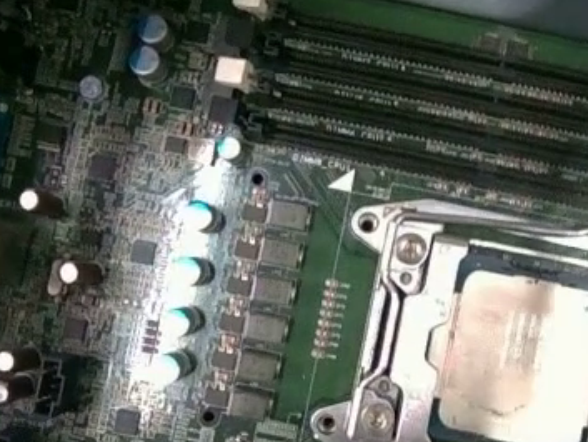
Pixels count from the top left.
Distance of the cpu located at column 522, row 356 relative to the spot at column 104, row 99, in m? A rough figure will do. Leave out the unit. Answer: 0.14
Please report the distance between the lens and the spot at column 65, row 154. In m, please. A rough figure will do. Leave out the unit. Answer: 0.19
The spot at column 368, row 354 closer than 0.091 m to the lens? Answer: no
